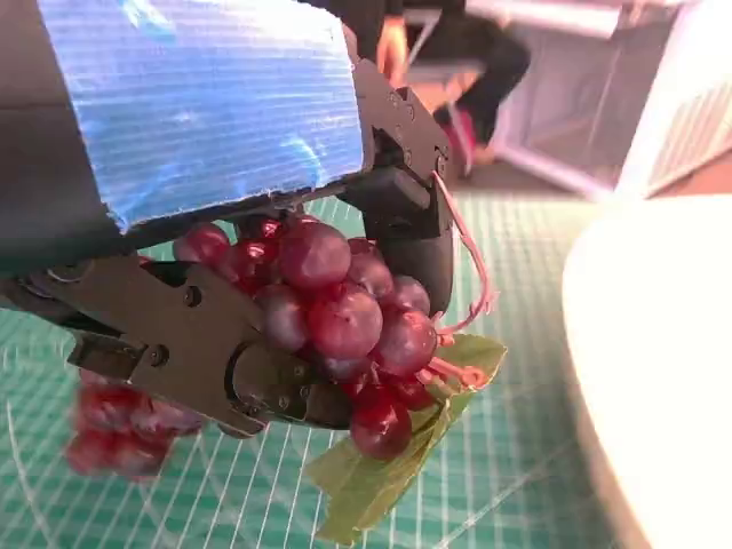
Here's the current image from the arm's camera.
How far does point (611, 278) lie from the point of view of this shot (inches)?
9in
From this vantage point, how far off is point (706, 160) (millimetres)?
1941mm
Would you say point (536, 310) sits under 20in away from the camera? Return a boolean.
true
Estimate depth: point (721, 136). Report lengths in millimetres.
1899mm
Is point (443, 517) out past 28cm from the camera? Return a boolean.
false
